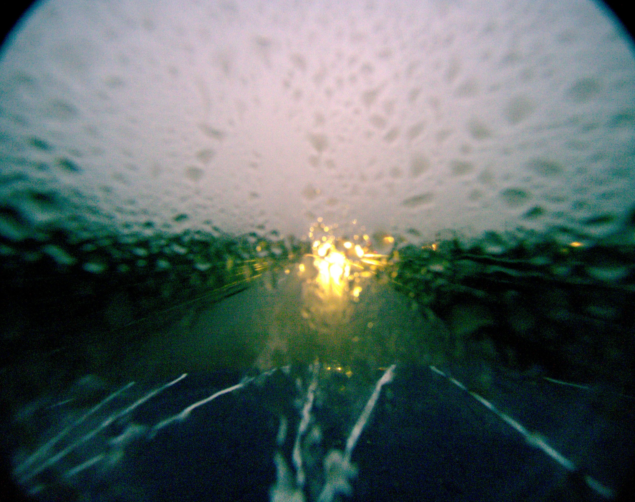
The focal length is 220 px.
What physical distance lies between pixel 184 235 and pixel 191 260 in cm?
362

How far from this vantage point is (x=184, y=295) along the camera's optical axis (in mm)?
9320

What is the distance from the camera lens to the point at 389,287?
972 centimetres

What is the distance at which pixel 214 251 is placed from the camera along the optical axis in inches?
1038

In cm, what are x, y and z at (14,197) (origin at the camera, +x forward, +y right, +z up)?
(2309, -3147, 577)

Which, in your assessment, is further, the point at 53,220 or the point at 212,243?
the point at 53,220

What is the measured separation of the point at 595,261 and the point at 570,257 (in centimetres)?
114

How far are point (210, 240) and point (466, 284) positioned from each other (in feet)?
97.5

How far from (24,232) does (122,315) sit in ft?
105

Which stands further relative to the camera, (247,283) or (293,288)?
(247,283)

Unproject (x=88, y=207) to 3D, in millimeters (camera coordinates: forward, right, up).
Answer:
(29179, -30134, 6081)

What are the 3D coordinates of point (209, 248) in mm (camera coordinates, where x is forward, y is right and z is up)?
(26244, -12870, 589)

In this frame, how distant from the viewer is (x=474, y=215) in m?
2.28

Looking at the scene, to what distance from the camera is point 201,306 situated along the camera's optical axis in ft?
24.2

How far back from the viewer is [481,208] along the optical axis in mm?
2255

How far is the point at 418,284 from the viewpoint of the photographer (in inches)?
383

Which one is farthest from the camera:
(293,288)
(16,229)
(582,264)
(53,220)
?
(53,220)

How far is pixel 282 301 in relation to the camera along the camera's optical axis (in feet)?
25.5

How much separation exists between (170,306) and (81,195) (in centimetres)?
3097

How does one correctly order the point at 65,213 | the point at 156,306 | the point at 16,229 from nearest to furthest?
the point at 156,306
the point at 16,229
the point at 65,213

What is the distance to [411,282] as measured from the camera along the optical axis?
10169 millimetres

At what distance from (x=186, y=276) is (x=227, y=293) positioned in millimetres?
2643

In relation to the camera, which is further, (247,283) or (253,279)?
(253,279)
